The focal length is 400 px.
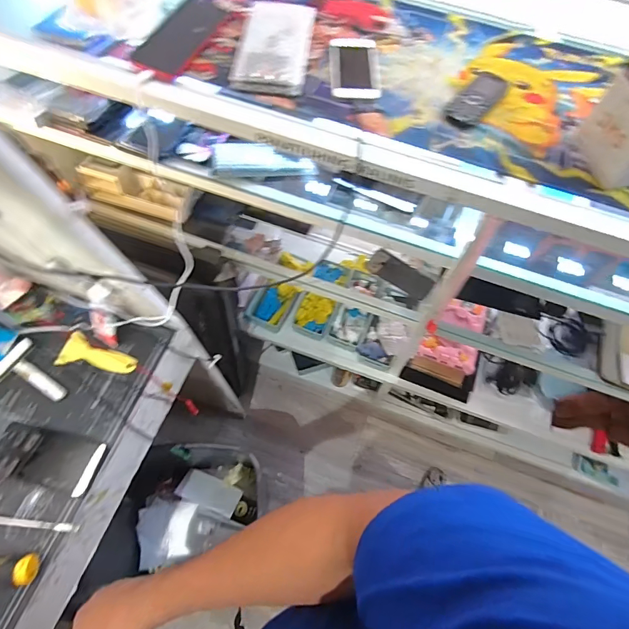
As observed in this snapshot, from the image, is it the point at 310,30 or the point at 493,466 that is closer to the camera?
the point at 310,30

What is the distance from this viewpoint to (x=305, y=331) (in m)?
1.18

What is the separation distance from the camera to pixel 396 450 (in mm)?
1333

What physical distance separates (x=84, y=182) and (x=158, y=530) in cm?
90.4

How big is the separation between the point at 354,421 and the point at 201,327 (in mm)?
663

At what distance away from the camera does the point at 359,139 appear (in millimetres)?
494

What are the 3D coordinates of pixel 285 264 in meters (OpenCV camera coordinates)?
(-0.086, -0.151, 1.216)

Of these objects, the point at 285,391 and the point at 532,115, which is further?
the point at 285,391

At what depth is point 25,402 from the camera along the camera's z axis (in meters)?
0.63

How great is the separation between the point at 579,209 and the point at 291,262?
843 millimetres

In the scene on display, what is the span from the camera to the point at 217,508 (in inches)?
43.52

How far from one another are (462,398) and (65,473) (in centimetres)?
94.3

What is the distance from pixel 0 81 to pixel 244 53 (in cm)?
54.0

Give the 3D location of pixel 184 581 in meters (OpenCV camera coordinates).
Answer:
(-0.122, 0.253, 0.386)

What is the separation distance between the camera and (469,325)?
45.36 inches

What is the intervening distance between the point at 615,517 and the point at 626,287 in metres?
0.74

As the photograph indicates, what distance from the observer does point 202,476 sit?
44.13 inches

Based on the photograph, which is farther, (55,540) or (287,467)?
(287,467)

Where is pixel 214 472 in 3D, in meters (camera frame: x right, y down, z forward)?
(-0.284, 0.453, 1.163)

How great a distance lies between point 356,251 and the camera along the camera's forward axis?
136.4cm

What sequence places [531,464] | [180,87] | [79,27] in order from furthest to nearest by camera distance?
[531,464] → [79,27] → [180,87]

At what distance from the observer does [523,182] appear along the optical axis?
482 mm

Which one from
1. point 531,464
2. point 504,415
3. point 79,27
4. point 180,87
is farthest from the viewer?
point 531,464
